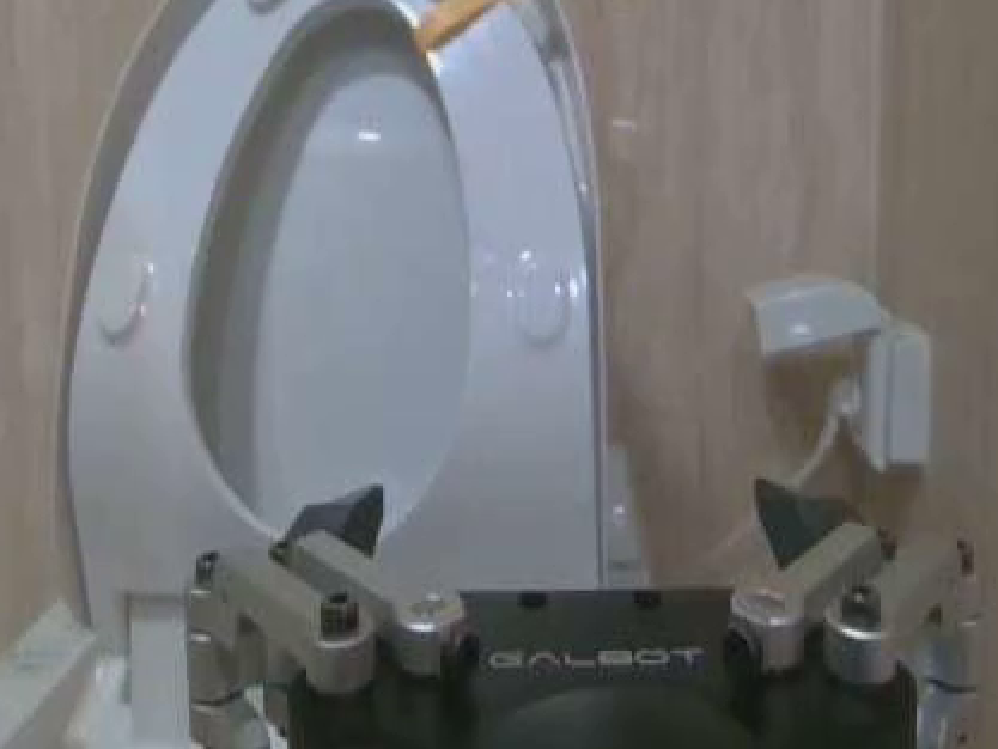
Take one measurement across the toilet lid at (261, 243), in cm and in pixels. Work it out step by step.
Physical size ~ 37.6 cm
Edge pixels: (79, 250), (595, 233)
Apparent size = sqrt((595 - 79)**2 + (250 - 233)**2) = 516 px
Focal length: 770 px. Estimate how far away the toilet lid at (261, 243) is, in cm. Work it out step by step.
Distance = focal length * physical size / apparent size = 770 * 37.6 / 516 = 56.1 cm
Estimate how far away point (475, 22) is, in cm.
55.4
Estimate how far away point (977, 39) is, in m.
0.635
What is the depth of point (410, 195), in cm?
58.9
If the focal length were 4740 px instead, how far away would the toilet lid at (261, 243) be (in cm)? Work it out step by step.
Distance = focal length * physical size / apparent size = 4740 * 37.6 / 516 = 345.4 cm
